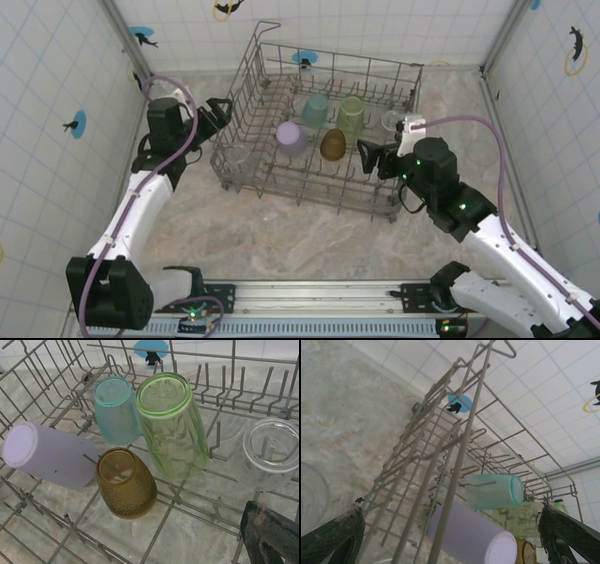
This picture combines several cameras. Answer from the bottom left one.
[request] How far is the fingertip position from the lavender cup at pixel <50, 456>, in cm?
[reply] 23.9 cm
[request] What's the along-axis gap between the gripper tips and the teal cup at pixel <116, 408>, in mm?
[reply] 257 mm
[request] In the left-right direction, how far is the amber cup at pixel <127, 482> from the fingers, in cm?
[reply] 1.2 cm to the right
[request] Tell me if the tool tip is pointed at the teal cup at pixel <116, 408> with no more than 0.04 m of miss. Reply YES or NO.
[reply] NO
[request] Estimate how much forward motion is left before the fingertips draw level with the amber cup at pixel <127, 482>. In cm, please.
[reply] 15.4 cm
